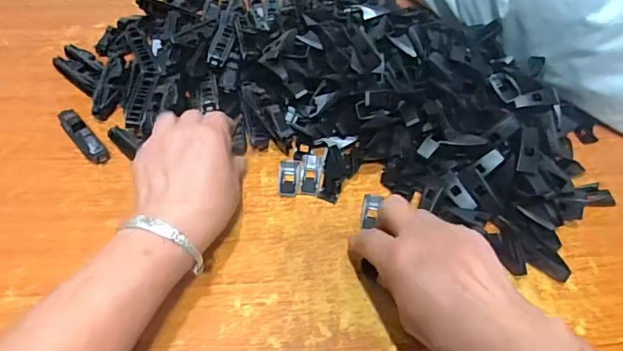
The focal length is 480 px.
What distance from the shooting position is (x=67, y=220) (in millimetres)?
410

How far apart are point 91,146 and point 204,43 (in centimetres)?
15.8

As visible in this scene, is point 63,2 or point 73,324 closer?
point 73,324

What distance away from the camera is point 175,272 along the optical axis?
315 millimetres

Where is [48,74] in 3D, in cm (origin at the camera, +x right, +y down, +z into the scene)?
(-27.8, -10.7, 51.1)

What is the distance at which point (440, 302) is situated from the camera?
0.290 meters

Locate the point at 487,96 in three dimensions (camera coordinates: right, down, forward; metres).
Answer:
(0.164, -0.073, 0.449)

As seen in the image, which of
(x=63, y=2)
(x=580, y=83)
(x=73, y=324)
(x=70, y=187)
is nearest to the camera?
(x=73, y=324)

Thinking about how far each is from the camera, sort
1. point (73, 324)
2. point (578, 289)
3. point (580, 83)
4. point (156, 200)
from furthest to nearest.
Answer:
point (580, 83), point (578, 289), point (156, 200), point (73, 324)

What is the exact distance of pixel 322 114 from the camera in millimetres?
455

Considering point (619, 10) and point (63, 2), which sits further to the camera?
point (63, 2)

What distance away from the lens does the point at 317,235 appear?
41.1 cm

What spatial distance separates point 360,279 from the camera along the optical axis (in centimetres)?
38.7

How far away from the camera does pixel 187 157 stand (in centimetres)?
35.5

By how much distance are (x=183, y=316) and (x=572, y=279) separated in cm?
31.2

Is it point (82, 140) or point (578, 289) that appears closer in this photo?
point (578, 289)

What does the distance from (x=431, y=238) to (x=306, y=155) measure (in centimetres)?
17.7

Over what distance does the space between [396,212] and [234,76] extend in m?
0.233

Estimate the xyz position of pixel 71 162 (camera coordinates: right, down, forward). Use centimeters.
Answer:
(-22.1, -1.2, 44.6)

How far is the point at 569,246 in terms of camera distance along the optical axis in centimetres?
41.7

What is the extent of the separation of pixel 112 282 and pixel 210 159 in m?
0.116

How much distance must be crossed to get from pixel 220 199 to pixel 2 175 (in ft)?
0.763

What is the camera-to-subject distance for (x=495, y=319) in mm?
278
